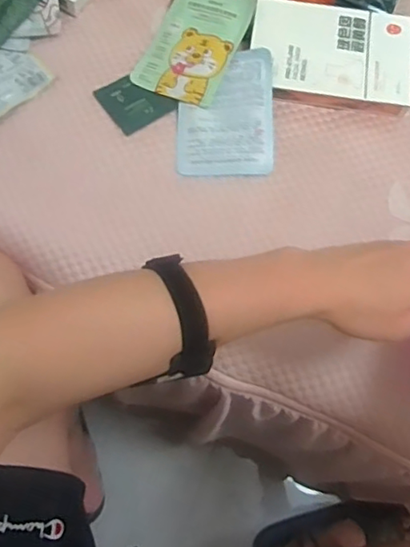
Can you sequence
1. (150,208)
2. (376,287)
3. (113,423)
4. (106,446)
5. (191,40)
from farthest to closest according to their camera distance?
1. (113,423)
2. (106,446)
3. (191,40)
4. (150,208)
5. (376,287)

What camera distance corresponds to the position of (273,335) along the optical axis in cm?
56.7

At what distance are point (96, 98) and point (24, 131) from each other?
0.093 meters

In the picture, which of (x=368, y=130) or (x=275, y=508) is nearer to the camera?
(x=368, y=130)

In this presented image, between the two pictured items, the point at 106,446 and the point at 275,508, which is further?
the point at 275,508

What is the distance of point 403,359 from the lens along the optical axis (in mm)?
558

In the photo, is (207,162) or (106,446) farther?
(106,446)

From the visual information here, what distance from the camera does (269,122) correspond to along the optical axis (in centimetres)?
63.1

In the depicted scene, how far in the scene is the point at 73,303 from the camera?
0.347 m

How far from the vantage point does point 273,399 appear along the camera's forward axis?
22.70 inches

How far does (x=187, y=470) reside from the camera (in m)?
1.458

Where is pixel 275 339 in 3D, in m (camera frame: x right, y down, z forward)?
(0.070, 0.065, 0.568)

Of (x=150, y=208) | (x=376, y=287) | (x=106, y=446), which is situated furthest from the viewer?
(x=106, y=446)

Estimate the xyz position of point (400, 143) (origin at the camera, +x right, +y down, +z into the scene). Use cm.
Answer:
(22.7, -15.1, 65.9)

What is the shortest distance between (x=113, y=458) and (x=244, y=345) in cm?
78.0

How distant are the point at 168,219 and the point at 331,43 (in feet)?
0.966

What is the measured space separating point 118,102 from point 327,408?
0.409 metres

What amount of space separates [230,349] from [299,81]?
0.321 m

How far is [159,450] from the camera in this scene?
4.808 feet

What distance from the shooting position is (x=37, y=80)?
0.656 metres

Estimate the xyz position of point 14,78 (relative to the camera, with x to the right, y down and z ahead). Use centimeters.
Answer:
(-22.5, -23.0, 64.7)

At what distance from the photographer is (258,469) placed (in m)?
1.679

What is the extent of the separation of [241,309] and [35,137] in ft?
1.185
